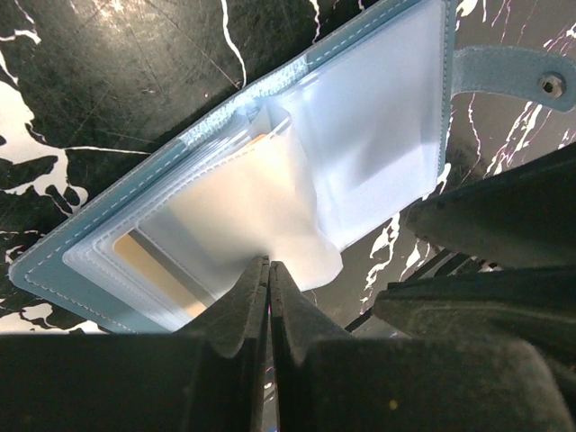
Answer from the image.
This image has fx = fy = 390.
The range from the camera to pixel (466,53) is 14.4 cm.
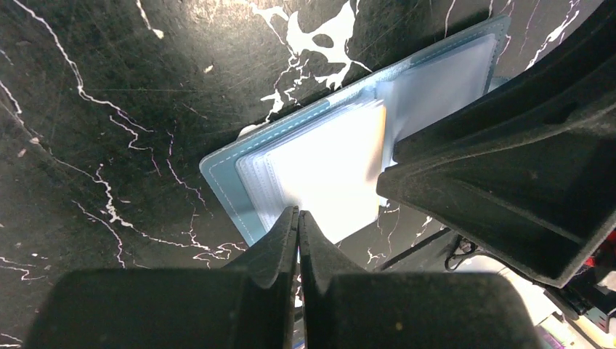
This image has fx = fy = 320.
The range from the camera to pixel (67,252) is 12.1 cm.
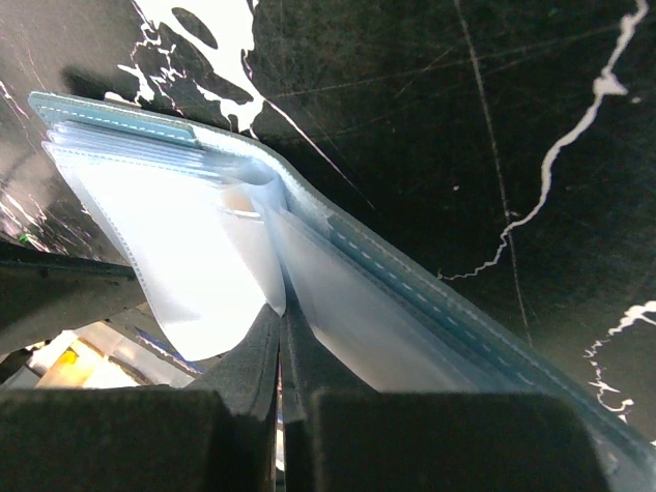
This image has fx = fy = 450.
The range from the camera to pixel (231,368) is 8.6 cm.
